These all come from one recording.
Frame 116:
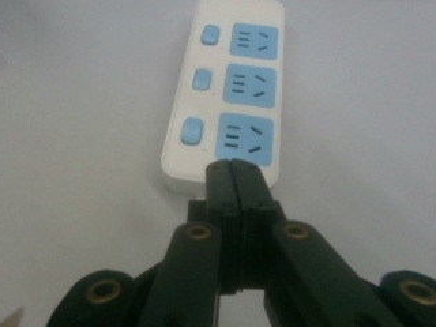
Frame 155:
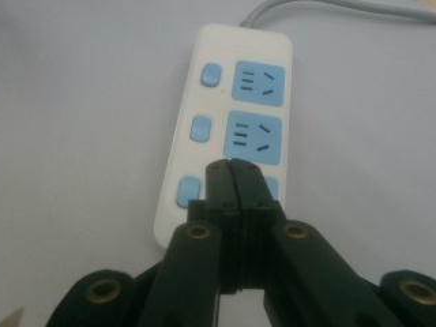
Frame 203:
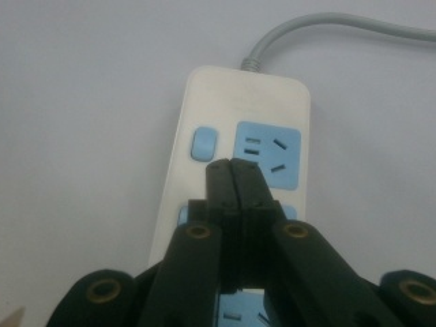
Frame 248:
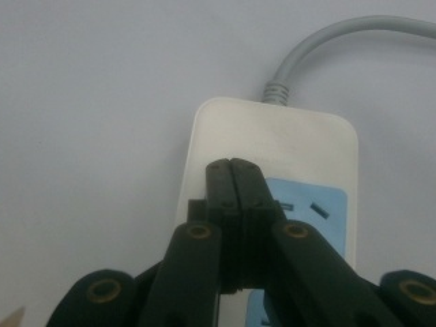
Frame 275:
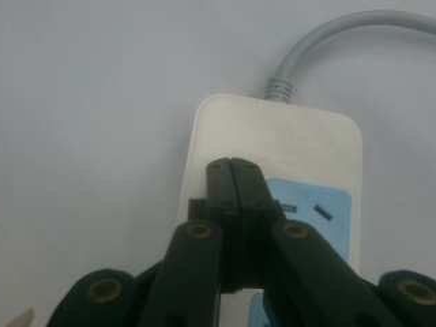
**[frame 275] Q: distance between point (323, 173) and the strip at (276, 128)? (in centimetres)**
2.6

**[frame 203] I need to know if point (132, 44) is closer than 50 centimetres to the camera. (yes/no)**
yes

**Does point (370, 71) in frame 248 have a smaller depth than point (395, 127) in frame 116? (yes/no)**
yes

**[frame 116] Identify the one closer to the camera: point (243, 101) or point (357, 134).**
point (243, 101)

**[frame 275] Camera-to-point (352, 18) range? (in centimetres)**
16.4

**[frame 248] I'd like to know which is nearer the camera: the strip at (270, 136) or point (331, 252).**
point (331, 252)

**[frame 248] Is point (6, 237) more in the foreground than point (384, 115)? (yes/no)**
yes

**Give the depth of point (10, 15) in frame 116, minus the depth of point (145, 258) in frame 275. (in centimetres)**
11.9

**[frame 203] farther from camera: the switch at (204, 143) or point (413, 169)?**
point (413, 169)

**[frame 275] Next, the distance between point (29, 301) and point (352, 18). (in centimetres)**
21.3

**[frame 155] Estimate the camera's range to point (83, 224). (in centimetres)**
18.4

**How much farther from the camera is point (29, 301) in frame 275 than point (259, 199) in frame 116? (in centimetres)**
4.1

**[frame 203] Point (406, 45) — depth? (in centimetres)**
22.9

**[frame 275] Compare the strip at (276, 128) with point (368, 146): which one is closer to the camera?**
strip at (276, 128)

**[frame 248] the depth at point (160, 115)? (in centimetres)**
15.8

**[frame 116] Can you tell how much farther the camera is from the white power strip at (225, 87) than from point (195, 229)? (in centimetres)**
12.8

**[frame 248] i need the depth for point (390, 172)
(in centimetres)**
15.9

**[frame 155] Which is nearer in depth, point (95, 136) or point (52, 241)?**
point (52, 241)

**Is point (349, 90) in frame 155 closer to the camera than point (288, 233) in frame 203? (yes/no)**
no

